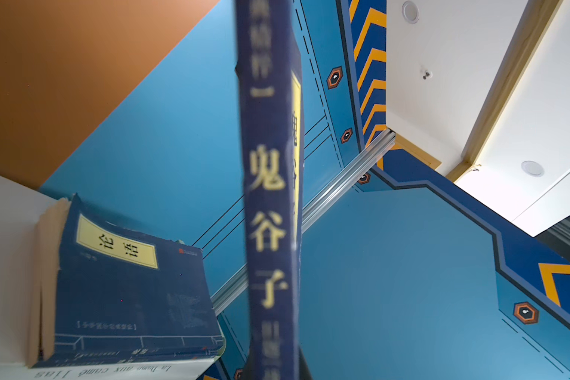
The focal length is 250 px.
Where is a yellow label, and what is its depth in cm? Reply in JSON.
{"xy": [136, 252], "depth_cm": 27.4}
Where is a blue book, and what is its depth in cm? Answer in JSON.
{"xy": [126, 306], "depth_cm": 22.2}
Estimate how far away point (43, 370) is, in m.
0.168
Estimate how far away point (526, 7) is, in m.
1.196
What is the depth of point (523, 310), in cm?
56.5
